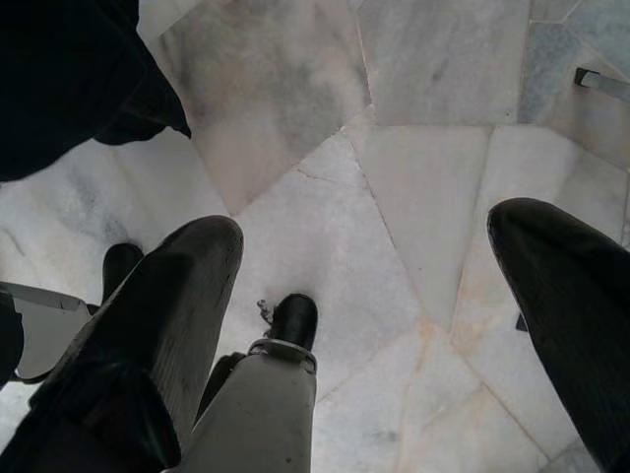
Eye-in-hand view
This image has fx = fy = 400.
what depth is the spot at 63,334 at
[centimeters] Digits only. 39.2
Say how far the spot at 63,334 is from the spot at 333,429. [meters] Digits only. 0.449
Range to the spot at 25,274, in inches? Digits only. 25.5
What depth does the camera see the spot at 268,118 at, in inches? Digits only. 25.2
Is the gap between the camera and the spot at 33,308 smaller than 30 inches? yep
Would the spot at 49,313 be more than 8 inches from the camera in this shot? yep
